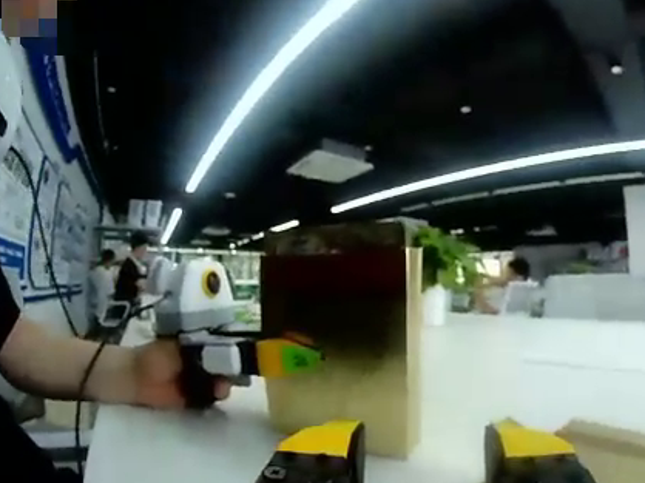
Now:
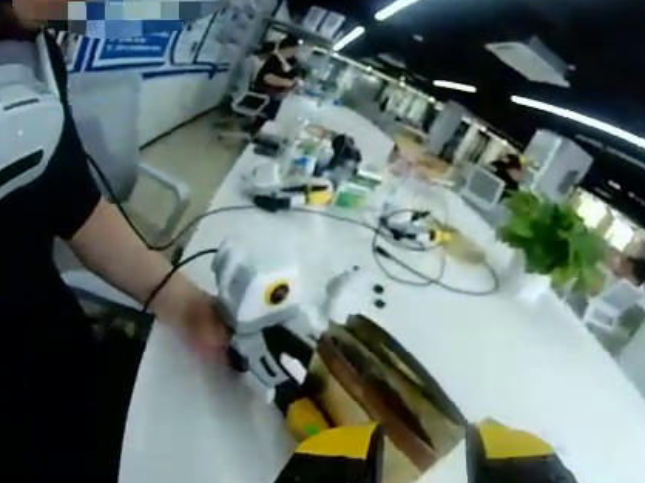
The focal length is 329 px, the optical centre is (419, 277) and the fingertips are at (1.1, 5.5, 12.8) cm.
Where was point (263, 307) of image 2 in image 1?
[202, 298]
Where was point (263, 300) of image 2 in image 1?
[200, 287]
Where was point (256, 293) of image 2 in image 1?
[193, 279]
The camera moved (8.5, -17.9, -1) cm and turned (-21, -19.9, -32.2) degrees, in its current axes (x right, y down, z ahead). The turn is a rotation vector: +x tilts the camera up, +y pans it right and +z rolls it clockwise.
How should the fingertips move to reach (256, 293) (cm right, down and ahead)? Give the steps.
In image 1: (193, 279)
Lens distortion: too large to triangulate
Estimated depth ≈ 26.2 cm
Right of the camera ≈ -14.3 cm
Down from the camera ≈ 1.5 cm
From the fingertips = (right, down, depth) − fingertips = (-14.3, 1.5, 26.2) − (1.1, 5.5, 12.8) = (-15.4, -4.0, 13.4) cm
If I closed now, would that point be between the fingertips? no
